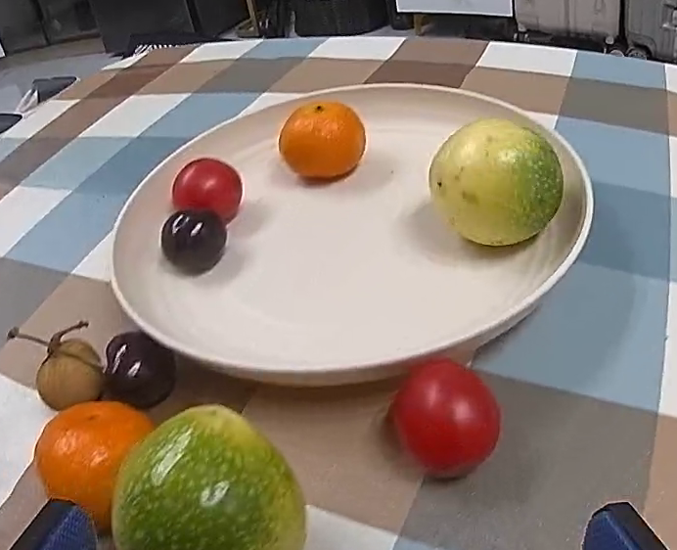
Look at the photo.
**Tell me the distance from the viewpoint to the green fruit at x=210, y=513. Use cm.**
roughly 12.8 centimeters

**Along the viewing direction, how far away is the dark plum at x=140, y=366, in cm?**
roughly 21.2 centimeters

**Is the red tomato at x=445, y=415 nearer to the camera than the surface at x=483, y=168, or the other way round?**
the red tomato at x=445, y=415

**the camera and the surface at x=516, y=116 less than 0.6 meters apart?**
yes

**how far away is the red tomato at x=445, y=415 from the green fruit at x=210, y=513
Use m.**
roughly 0.073 meters

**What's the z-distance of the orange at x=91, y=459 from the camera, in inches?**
roughly 6.4 inches

